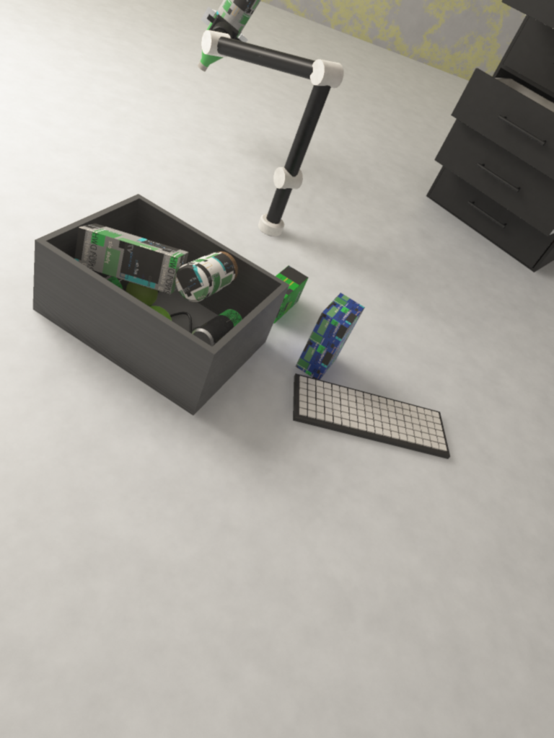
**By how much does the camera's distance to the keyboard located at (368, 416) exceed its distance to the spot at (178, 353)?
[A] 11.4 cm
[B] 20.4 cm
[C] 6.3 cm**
B

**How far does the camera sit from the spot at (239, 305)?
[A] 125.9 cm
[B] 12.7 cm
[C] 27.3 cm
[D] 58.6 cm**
A

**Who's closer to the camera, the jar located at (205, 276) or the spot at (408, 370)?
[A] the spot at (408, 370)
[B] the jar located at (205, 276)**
B

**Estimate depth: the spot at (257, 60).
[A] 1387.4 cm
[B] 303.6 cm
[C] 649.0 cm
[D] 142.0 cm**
D

